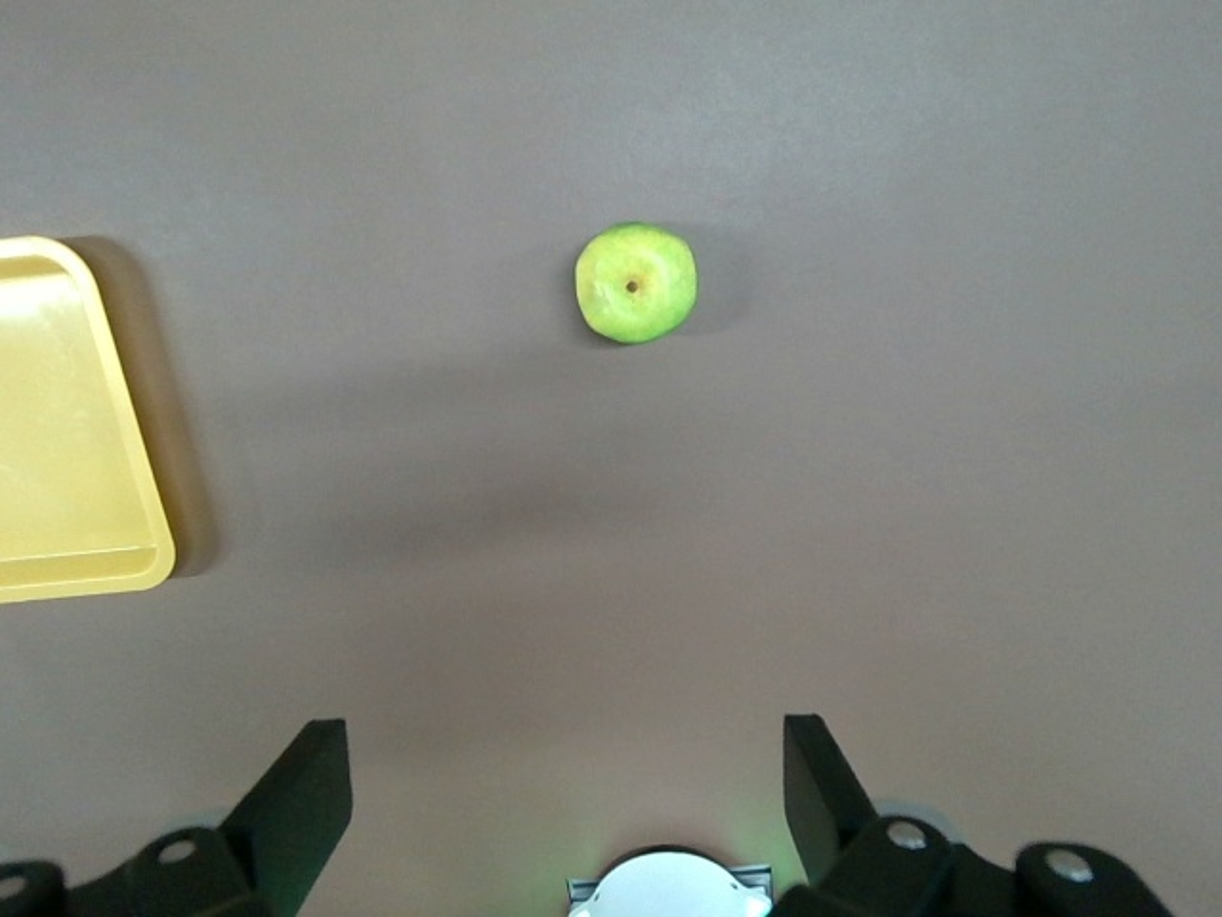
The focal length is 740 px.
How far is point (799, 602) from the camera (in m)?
0.582
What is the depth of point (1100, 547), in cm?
56.1
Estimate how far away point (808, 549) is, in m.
0.569
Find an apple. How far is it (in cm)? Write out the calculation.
Position in the image: (634, 268)
Opposite edges: (575, 282), (695, 282)
Size in the image = 695 - 575 = 120 px
Real size: about 7.3 cm
Distance = focal length * real size / size in the image = 740 * 7.3 / 120 = 45.0 cm
